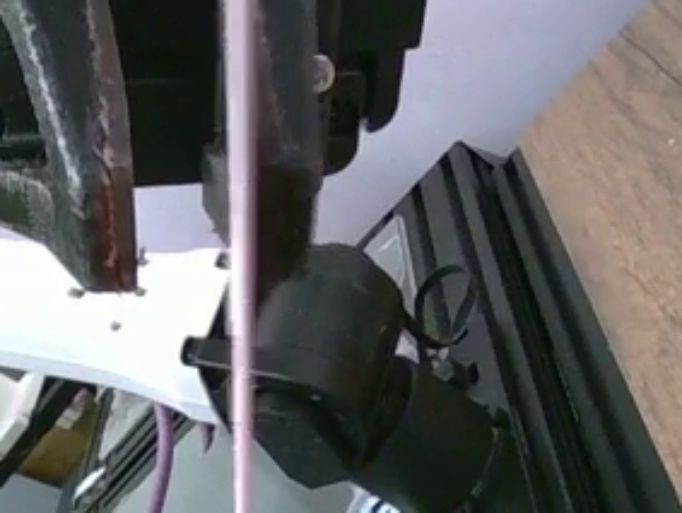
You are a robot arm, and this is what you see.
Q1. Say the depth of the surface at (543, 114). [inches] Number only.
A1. 24.2

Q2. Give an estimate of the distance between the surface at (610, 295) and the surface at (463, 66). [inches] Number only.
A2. 10.6

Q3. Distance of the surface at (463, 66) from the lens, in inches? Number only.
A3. 26.7

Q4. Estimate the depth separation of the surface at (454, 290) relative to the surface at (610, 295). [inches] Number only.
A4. 4.8

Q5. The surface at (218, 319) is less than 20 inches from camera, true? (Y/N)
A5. Y.

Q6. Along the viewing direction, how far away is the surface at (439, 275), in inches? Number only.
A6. 23.2

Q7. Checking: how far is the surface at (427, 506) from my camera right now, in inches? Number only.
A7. 16.6

